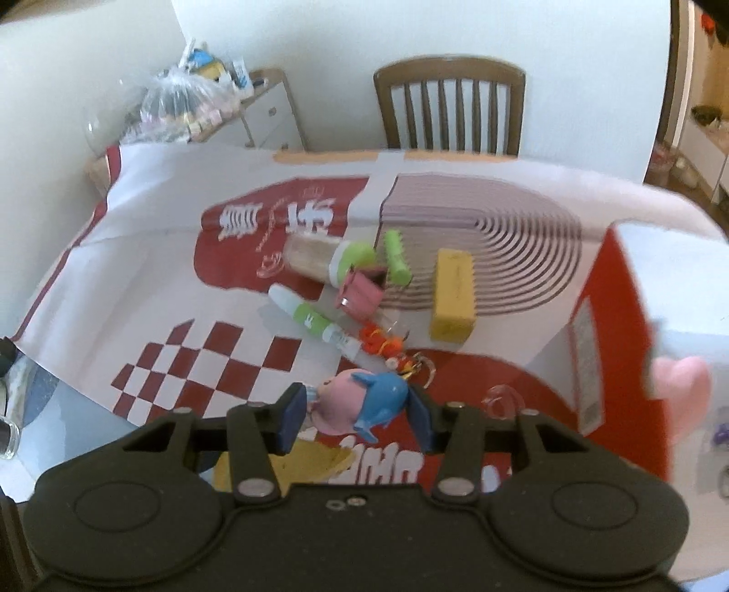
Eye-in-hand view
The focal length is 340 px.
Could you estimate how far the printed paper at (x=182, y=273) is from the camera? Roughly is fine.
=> Estimated at 38 cm.
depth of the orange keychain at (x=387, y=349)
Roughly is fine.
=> Roughly 25 cm from the viewpoint.
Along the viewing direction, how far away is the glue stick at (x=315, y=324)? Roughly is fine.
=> I'd estimate 28 cm.
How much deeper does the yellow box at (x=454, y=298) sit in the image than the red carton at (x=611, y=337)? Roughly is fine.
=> The yellow box at (x=454, y=298) sits 8 cm further back.
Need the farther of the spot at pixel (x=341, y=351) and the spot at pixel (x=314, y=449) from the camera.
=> The spot at pixel (x=341, y=351) is deeper.
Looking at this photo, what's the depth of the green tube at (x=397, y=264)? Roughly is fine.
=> Around 28 cm.
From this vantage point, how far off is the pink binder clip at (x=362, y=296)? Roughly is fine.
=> The camera is 27 cm from the pink binder clip at (x=362, y=296).
